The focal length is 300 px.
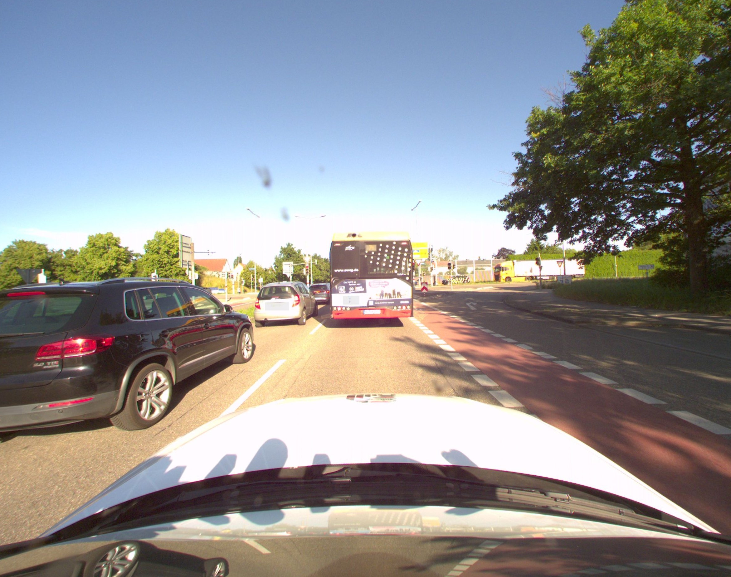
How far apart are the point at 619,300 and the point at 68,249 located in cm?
8430

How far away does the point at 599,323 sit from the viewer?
9.55m

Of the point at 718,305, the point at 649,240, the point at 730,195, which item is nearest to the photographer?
the point at 718,305

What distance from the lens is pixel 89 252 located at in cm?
5400

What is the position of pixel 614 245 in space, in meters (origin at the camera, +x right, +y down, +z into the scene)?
(13.02, -2.22, 15.69)

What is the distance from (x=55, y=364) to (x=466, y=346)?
6.43 m

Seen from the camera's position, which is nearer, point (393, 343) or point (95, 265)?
point (393, 343)

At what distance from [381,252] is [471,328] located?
11.6 feet

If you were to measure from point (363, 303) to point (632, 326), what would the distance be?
7.85 meters

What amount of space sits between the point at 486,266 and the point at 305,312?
201ft

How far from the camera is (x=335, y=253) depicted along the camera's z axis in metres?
9.20

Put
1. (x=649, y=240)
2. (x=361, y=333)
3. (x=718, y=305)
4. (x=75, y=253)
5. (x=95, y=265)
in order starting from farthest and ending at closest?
(x=75, y=253) > (x=95, y=265) > (x=649, y=240) > (x=718, y=305) > (x=361, y=333)

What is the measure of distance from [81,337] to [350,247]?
22.5ft

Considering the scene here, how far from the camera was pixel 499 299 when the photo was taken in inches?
818

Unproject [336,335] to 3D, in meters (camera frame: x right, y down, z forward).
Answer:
(-0.79, 1.29, 8.42)

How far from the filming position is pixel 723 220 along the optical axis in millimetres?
14579

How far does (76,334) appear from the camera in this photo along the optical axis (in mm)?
2948

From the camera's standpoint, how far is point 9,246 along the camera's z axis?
6496cm

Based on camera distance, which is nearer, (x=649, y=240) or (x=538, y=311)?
(x=538, y=311)

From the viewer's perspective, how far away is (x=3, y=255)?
5429 centimetres

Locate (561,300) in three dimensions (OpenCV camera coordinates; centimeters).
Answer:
(1055, 61, 1627)

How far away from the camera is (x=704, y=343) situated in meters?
6.52
